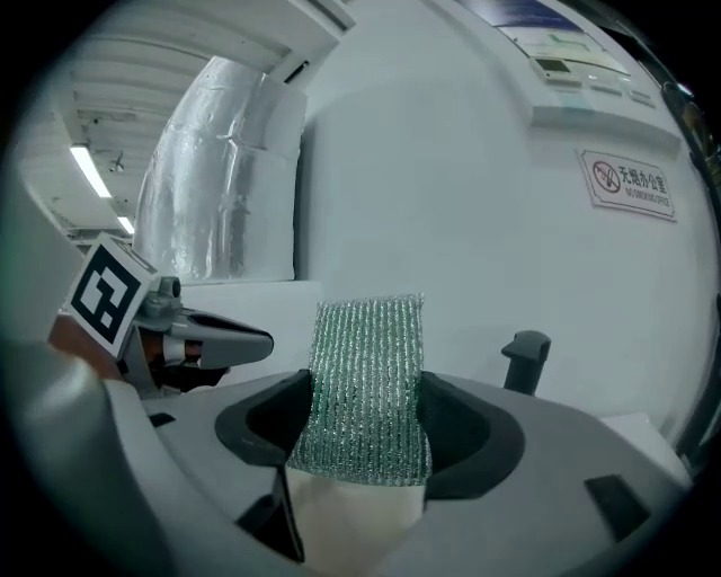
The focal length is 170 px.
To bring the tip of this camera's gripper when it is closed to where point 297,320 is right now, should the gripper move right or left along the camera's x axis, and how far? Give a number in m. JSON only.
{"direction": "left", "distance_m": 0.138}

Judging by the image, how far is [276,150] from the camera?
36.1 centimetres

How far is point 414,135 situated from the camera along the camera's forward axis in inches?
11.65

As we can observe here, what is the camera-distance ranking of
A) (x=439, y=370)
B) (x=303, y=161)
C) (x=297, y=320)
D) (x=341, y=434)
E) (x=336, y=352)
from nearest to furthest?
(x=341, y=434) < (x=336, y=352) < (x=439, y=370) < (x=297, y=320) < (x=303, y=161)

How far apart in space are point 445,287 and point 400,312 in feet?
0.686

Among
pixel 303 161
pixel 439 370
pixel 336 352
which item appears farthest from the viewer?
pixel 303 161

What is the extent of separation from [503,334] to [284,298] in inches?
16.39

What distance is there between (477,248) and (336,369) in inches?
11.09

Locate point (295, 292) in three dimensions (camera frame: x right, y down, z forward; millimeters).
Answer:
(-150, 10, 370)

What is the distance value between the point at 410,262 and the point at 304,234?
32.6 cm

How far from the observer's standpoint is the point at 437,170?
0.278 m

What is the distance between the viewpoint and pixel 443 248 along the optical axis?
0.280 meters

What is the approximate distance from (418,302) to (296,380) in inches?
3.39

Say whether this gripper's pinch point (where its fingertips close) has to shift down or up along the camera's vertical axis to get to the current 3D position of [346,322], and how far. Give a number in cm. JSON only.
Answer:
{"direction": "up", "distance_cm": 3.0}

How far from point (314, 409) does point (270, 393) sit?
0.044 m

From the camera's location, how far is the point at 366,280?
0.366 metres

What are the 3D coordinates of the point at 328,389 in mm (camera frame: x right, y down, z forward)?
(-20, 61, 92)

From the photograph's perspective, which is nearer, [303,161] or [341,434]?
[341,434]

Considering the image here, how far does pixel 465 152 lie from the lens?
0.802ft

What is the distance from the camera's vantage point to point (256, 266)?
349 mm

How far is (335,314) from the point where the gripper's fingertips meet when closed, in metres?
0.037

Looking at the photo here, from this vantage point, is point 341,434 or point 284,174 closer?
point 341,434

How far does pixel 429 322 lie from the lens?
0.292 meters

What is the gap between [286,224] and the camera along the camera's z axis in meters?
0.402

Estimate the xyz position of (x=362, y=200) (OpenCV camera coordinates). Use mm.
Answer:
(1, -207, 373)

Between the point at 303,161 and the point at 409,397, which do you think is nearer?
the point at 409,397

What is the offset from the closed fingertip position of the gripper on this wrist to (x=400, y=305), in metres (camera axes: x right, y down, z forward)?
(0.032, -0.041, 0.003)
